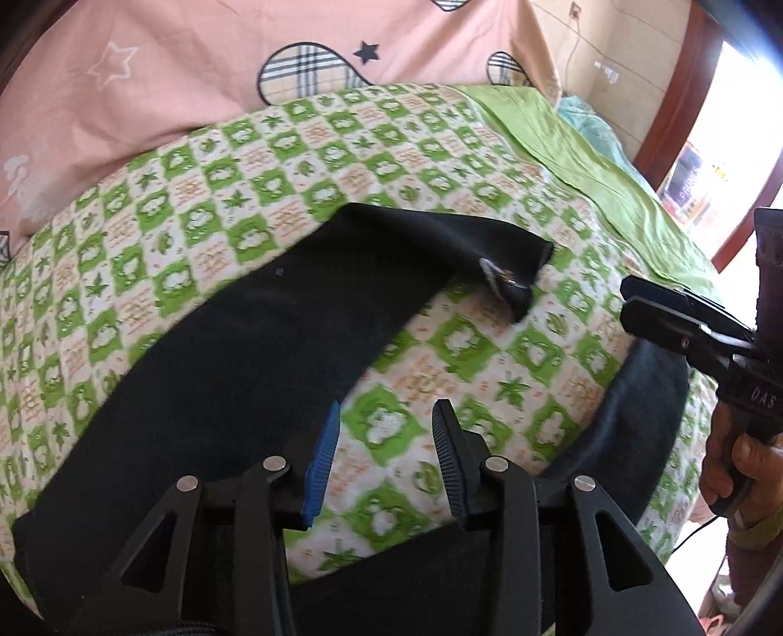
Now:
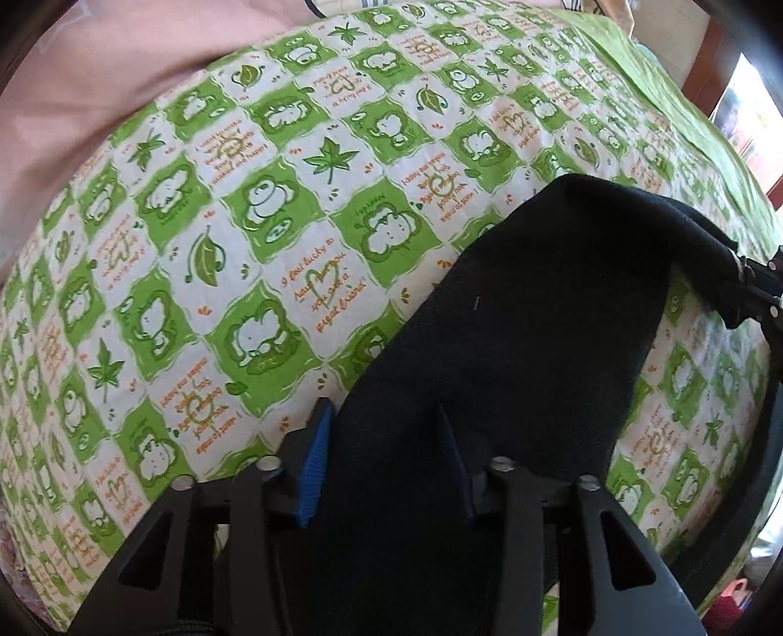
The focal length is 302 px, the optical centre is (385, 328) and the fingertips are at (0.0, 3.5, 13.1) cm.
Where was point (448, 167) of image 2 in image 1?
[297, 208]
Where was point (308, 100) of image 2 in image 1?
[235, 166]
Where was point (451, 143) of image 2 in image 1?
[305, 194]
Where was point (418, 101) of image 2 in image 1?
[296, 169]
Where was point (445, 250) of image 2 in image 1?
[278, 250]
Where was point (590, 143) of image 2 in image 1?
[416, 188]
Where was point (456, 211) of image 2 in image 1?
[292, 231]
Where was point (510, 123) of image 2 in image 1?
[352, 180]
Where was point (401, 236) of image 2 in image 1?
[257, 243]
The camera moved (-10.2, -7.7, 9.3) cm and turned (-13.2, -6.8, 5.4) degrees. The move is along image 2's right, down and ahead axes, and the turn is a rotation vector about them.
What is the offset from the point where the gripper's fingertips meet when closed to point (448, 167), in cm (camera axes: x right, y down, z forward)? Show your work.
Match in image 1: (297, 208)
Lens distortion: too large to triangulate
Estimated depth ≈ 14.7 cm
Right of the camera ≈ 3.5 cm
Down from the camera ≈ -8.9 cm
Offset = (right, down, depth) − fingertips = (3.5, -8.9, 14.7) − (0.0, 3.5, 13.1) = (3.5, -12.4, 1.6) cm
Between the fingers? no
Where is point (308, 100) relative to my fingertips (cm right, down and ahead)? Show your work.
Match in image 1: (235, 166)
Lens distortion: too large to triangulate
Estimated depth ≈ 13.7 cm
Right of the camera ≈ -4.6 cm
Down from the camera ≈ -13.6 cm
Offset = (right, down, depth) − fingertips = (-4.6, -13.6, 13.7) − (0.0, 3.5, 13.1) = (-4.6, -17.1, 0.6) cm
Between the fingers? no
